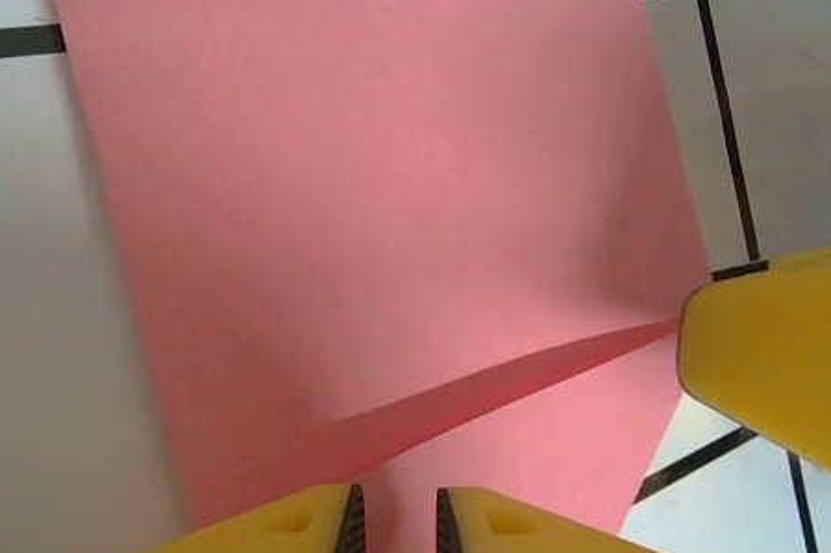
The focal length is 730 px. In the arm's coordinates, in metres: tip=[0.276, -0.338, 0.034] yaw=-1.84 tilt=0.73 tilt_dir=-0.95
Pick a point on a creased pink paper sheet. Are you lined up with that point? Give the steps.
Creased pink paper sheet: at (363, 61)
Spot straight below the gripper: (327, 483)
Error right in the picture ≈ 0.006 m
Error up in the picture ≈ 0.068 m
Picture right, in the arm's axes = (cos(yaw), sin(yaw)) = (cos(-1.84), sin(-1.84)) = (-0.266, -0.964)
Picture up, in the arm's axes = (-sin(yaw), cos(yaw)) = (0.964, -0.266)
Move = error right · picture right + error up · picture up = 0.006 · (-0.266, -0.964) + 0.068 · (0.964, -0.266) = (0.064, -0.024) m
Target = tip + move = (0.276, -0.338) + (0.064, -0.024) = (0.340, -0.362) m
Distance to move = √(0.064² + (-0.024)²) = 0.068 m
Lined up (within 0.02 m)? 0.068 ≥ 0.02, so no
